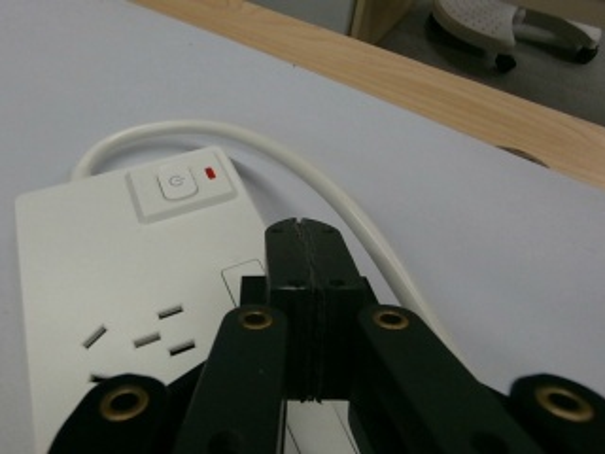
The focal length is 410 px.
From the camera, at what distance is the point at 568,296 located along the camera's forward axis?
18.0 centimetres

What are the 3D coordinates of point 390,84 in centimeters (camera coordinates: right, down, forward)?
(6.3, -10.3, 30.4)

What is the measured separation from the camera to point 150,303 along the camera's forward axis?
126 mm

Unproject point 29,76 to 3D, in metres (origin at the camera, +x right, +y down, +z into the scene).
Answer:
(-0.165, -0.091, 0.233)

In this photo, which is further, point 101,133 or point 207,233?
point 101,133

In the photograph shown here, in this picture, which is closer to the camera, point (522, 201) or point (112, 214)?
point (112, 214)

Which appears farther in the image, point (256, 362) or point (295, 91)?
point (295, 91)

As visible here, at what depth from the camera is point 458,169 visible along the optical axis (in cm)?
22.1

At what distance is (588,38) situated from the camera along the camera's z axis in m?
1.607

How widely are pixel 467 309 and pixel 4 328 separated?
0.176 m

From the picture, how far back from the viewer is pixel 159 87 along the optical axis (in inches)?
9.36

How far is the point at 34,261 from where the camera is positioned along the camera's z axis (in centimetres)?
13.1

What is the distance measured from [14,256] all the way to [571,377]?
0.718 feet

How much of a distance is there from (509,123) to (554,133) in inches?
1.15

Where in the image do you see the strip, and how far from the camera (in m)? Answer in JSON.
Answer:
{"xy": [101, 275], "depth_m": 0.130}

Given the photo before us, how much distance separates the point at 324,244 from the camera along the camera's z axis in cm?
9.4

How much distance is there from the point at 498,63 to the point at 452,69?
0.601 feet

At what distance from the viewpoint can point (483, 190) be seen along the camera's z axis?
0.214m
